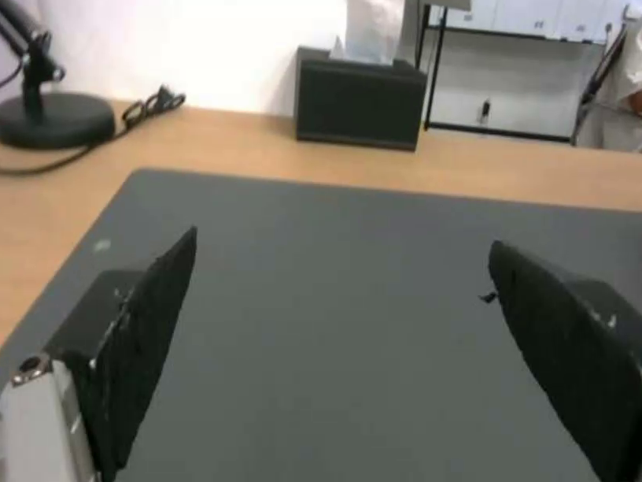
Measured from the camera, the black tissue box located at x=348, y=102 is 62 cm away.
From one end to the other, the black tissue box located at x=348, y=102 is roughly 21 cm.
